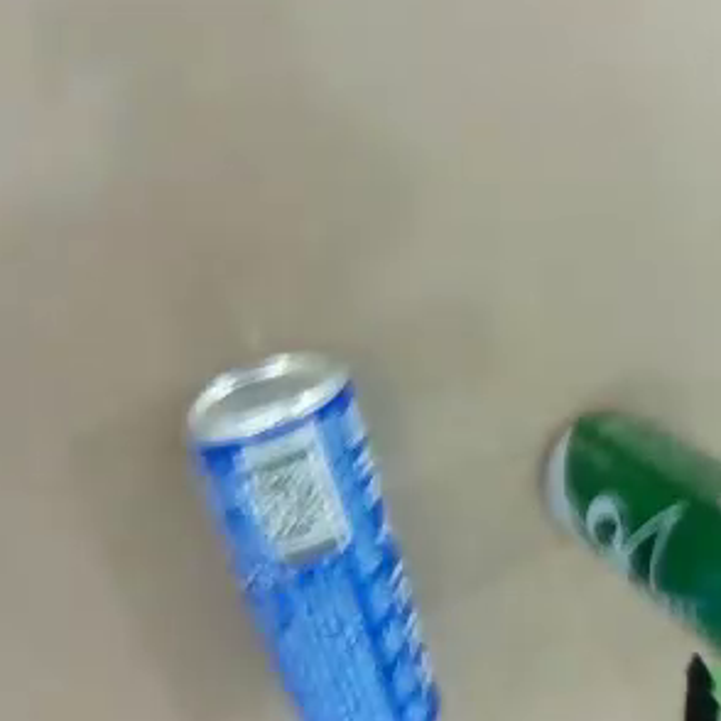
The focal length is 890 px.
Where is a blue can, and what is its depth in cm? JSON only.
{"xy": [315, 562], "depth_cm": 26.7}
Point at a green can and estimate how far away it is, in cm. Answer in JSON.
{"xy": [719, 562], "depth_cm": 24.0}
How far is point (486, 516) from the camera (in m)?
0.34
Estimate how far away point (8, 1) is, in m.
0.23
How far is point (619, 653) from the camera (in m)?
0.38
